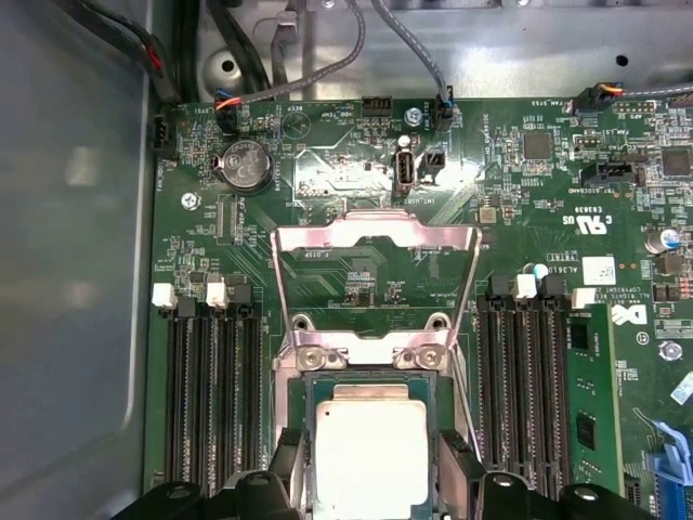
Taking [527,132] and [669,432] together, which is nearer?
[669,432]

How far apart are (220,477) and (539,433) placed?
12.6 centimetres

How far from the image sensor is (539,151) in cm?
18.0

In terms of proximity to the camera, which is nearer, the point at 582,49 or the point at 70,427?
the point at 70,427

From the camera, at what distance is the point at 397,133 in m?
0.18

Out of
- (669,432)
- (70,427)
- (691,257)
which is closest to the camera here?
(70,427)

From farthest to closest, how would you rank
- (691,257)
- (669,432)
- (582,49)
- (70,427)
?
(582,49) > (691,257) > (669,432) > (70,427)

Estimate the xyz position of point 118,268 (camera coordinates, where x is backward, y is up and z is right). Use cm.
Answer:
(-16.0, -0.1, -8.6)

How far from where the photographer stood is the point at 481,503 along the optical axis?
3.82 inches

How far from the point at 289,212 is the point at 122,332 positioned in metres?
0.08

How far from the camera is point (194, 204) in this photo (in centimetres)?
18.0

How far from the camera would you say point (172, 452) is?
0.551 feet

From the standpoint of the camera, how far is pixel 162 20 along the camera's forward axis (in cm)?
19.3

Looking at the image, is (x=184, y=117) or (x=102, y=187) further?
(x=184, y=117)

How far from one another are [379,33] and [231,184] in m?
0.10

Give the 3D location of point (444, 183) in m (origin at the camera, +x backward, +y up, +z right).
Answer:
(-0.179, 0.034, 0.041)

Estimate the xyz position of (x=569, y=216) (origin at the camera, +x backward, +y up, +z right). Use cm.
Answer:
(-17.7, 2.0, 9.2)

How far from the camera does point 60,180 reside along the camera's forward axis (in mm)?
128

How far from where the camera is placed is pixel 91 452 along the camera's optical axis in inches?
5.56

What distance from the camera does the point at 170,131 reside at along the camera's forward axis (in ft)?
0.59

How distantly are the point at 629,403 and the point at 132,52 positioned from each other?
0.23 metres

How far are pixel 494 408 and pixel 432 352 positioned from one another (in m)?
0.03

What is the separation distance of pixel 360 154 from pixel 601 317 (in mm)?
111
